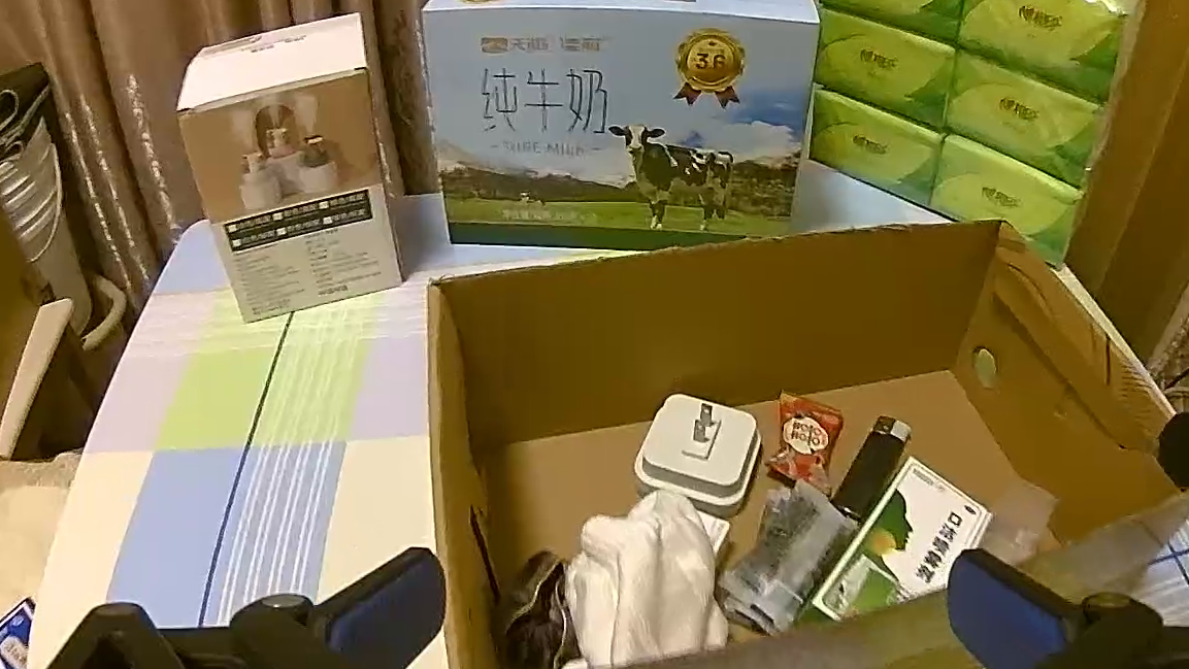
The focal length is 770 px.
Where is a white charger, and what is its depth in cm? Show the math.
Position in the image: (696, 448)
Opposite edges: (647, 430), (755, 475)
Span in the image = √((755 − 647)² + (475 − 430)²) = 117 px
Real span ≈ 6.5 cm
Distance from the camera = focal length × real span ÷ span in the image = 770 × 6.5 ÷ 117 = 42.8 cm
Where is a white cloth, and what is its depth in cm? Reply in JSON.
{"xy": [653, 575], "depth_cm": 31.5}
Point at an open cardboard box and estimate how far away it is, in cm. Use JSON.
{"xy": [720, 323], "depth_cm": 43.3}
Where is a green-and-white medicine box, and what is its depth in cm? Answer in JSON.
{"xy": [900, 539], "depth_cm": 38.2}
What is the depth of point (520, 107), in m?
0.514
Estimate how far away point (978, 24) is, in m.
0.536
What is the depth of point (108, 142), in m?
1.135
